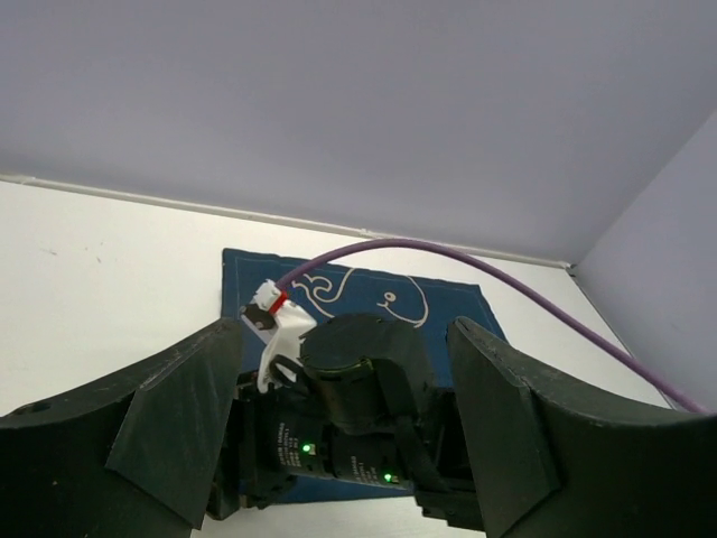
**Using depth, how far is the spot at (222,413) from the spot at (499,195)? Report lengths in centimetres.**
About 81.1 cm, straight-line.

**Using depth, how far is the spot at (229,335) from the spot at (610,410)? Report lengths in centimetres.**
About 10.6 cm, straight-line.

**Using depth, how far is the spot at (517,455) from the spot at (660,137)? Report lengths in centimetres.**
About 96.7 cm, straight-line.

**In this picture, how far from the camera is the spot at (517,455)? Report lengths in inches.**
I'd say 3.4 in.

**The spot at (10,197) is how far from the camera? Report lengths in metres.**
The spot at (10,197) sits about 0.587 m away.

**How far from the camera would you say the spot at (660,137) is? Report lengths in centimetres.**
82.9 cm from the camera.

